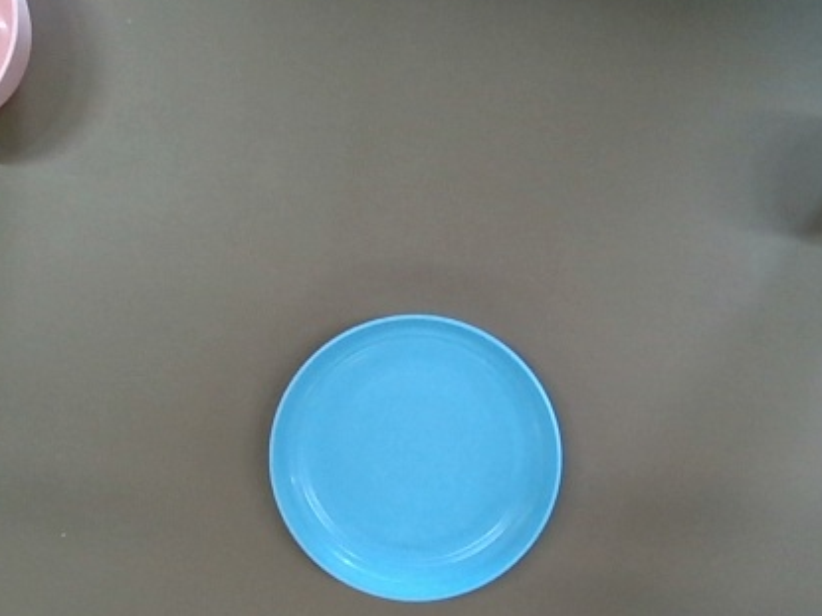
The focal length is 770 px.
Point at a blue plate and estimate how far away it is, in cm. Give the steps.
Pixel: (412, 434)
Endpoints: (270, 457), (561, 457)
Size in pixels = 561 − 270 = 291 px
True size ≈ 20.1 cm
Distance from the camera = focal length × true size / size in pixels = 770 × 20.1 / 291 = 53.2 cm
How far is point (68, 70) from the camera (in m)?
0.507
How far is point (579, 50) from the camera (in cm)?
49.9
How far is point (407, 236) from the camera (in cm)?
52.0
